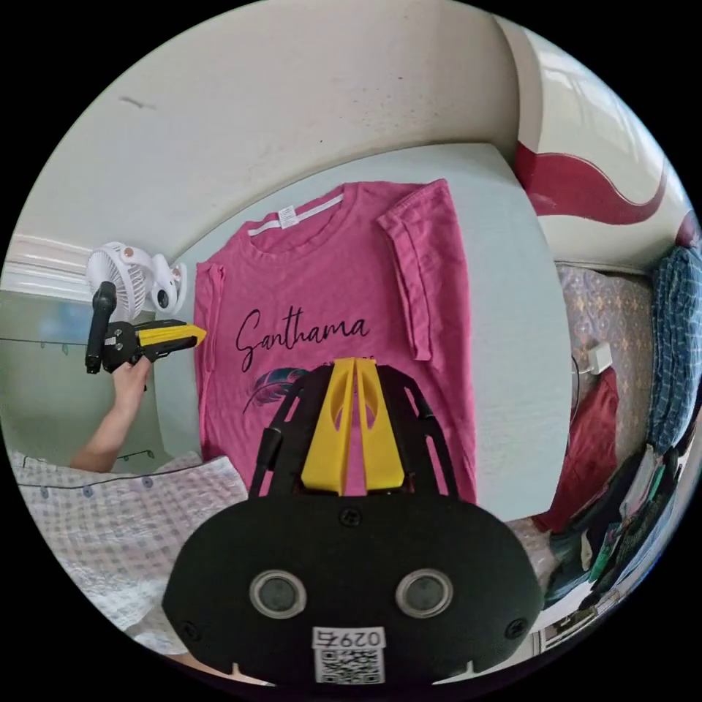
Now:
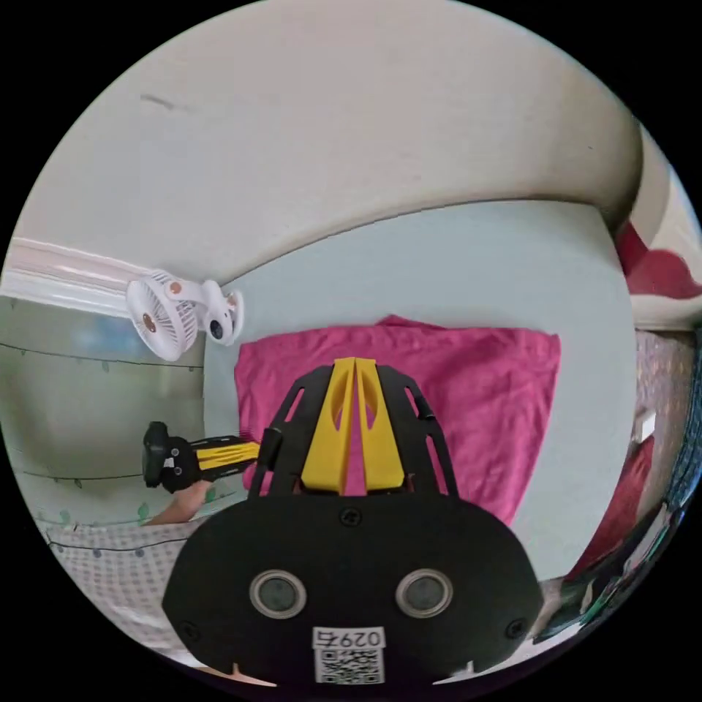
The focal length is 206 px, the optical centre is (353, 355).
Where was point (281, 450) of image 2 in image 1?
on the gripper
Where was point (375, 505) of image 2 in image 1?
on the gripper
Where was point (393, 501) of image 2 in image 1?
on the gripper
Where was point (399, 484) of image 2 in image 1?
on the gripper
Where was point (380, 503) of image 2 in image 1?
on the gripper
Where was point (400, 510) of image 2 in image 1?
on the gripper
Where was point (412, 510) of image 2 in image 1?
on the gripper
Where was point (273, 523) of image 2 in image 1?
on the gripper
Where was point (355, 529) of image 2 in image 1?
on the gripper
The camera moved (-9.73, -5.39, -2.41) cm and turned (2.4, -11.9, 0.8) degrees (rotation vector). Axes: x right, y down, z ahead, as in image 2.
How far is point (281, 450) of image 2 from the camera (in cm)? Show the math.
Match in image 1: it moves with the camera, so can't triangulate
Depth by eye ≈ 6.8 cm
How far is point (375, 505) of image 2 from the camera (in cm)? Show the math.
Match in image 1: it moves with the camera, so can't triangulate
Depth by eye ≈ 4.7 cm
